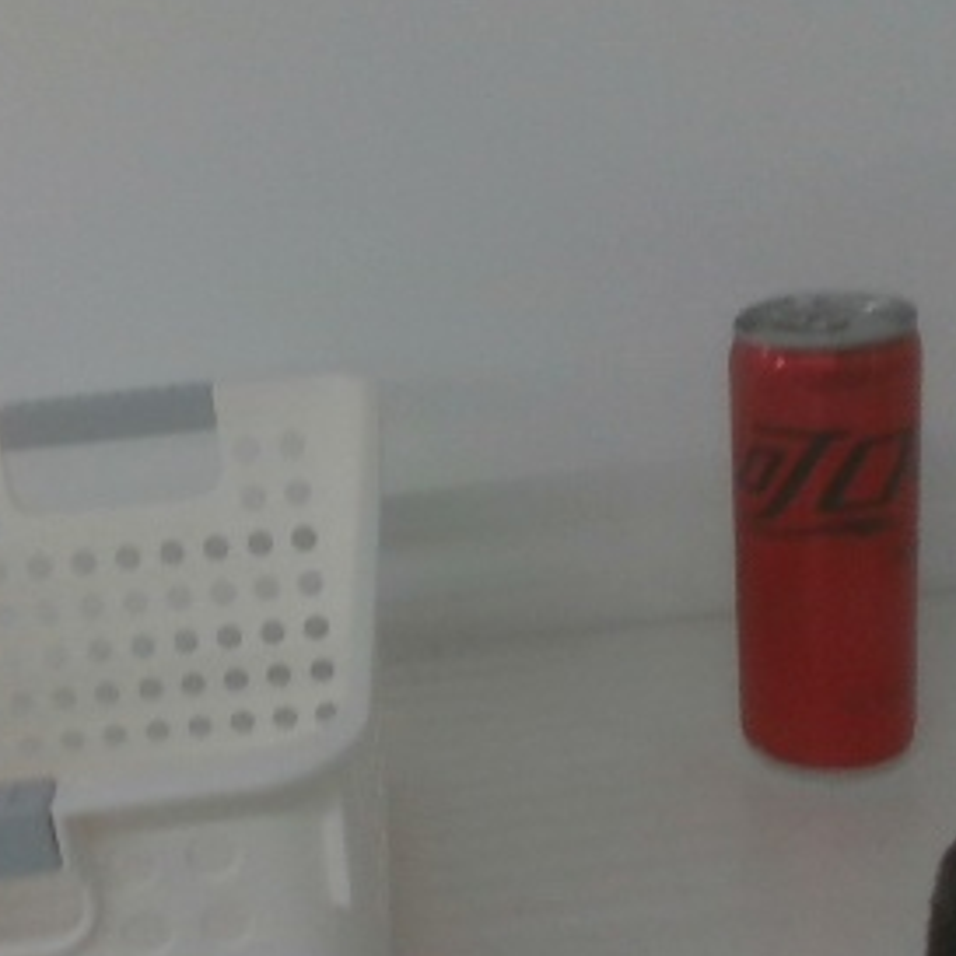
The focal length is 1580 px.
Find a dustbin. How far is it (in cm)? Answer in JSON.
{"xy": [155, 635], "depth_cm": 54.4}
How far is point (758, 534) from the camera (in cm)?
47.6
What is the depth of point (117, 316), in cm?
59.1
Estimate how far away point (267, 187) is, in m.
0.573
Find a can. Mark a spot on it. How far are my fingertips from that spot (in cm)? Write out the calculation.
Where the fingertips would meet: at (463, 949), depth ~ 11.9 cm
Can: at (824, 527), depth ~ 46.6 cm
Forward = object depth - fingertip depth = 46.6 - 11.9 = 34.7 cm
Right of the fingertips ~ 11.7 cm
Down from the fingertips ~ -4.1 cm
Total distance = sqrt(forward**2 + right**2 + down**2) = sqrt(34.7**2 + 11.7**2 + (-4.1)**2) = 36.8 cm
